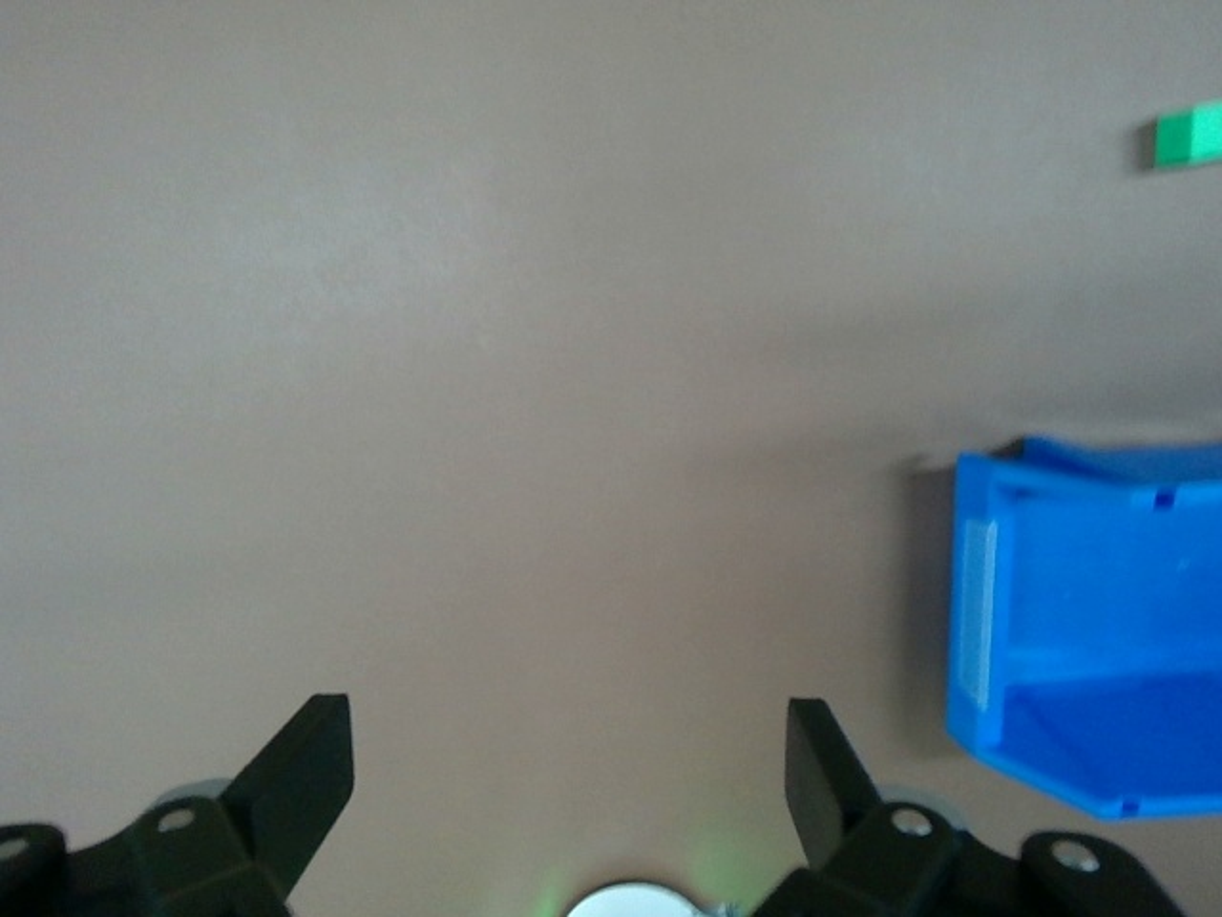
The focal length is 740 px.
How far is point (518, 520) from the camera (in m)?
0.600
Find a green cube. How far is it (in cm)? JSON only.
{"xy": [1188, 134], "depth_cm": 52.2}
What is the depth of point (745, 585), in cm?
61.4
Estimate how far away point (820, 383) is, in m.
0.578
